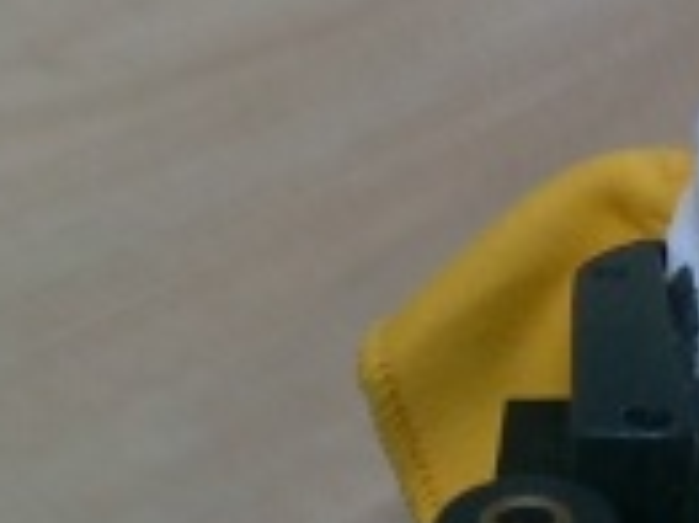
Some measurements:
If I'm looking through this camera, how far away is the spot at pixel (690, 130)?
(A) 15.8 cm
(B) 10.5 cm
A
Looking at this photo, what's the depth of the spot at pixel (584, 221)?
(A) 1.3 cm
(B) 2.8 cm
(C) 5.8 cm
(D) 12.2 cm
D
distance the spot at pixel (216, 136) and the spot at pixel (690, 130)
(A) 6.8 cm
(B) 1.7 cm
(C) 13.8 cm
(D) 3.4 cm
A
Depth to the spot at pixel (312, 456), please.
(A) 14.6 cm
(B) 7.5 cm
A
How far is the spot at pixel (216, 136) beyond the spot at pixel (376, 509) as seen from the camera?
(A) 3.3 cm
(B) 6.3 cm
A
